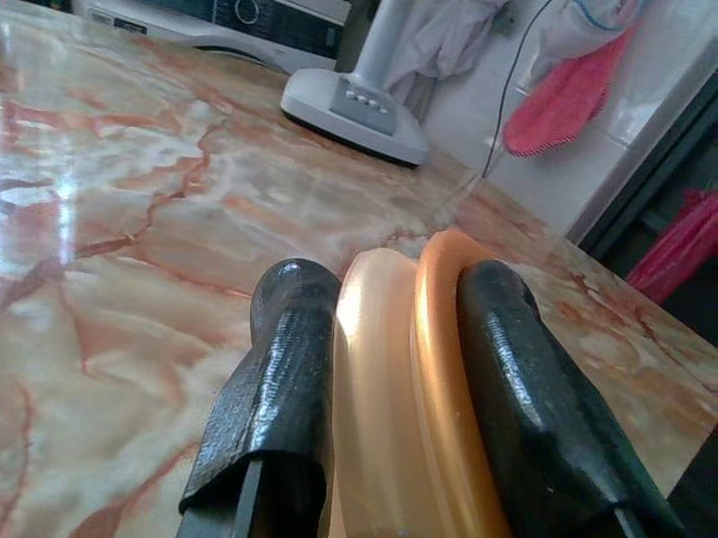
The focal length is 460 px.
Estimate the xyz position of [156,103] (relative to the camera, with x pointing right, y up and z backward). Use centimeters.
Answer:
(-22.8, 17.9, -49.2)

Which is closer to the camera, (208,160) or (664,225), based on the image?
(208,160)

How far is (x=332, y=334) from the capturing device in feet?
0.255

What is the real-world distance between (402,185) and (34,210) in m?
0.425

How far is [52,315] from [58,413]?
5.9 cm

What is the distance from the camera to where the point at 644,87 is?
78.2cm

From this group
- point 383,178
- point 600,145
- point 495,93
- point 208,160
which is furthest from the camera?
point 495,93

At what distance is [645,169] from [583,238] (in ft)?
0.546

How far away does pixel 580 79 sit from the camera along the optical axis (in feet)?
2.634

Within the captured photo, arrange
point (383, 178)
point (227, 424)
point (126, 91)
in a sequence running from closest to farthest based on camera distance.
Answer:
1. point (227, 424)
2. point (126, 91)
3. point (383, 178)

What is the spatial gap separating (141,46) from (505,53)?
668 mm

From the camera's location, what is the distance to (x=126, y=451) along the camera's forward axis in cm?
18.8

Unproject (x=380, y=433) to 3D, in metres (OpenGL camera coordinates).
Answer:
(0.002, -0.025, -0.067)

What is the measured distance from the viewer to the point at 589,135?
839 millimetres

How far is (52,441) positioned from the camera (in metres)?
0.180

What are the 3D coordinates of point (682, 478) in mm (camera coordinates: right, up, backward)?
(238, -158, -338)

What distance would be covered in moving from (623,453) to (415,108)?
105.9cm

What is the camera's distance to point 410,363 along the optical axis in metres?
0.076

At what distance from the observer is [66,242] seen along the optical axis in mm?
271

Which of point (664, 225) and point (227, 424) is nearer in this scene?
point (227, 424)

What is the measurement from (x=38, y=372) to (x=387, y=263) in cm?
19.0

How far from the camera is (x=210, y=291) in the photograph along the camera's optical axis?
288mm

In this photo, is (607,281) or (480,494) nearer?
(480,494)
